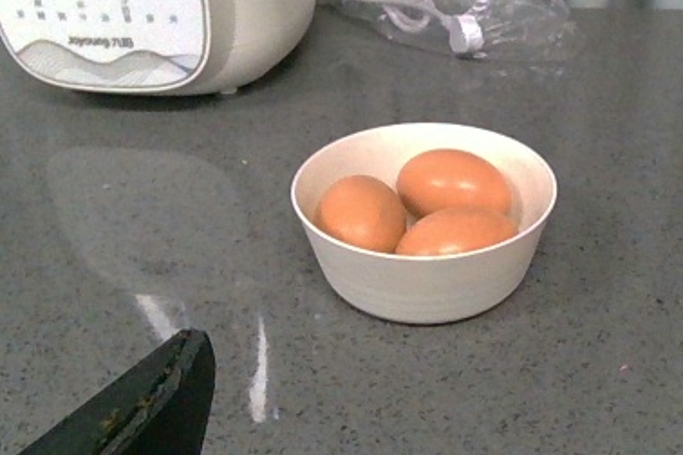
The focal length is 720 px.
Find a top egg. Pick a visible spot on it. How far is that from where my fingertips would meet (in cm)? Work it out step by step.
Where the fingertips would meet: at (490, 351), depth ~ 10.0 cm
Top egg: at (441, 179), depth ~ 34.8 cm
Ahead = object depth - fingertip depth = 34.8 - 10.0 = 24.8 cm
Right of the fingertips ~ -0.4 cm
Down from the fingertips ~ -2.7 cm
Distance = sqrt(ahead**2 + right**2 + down**2) = sqrt(24.8**2 + (-0.4)**2 + (-2.7)**2) = 24.9 cm
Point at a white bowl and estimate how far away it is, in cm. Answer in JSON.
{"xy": [392, 287], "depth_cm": 29.5}
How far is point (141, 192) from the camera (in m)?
0.416
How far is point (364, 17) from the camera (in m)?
0.677
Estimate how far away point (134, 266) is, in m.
0.353
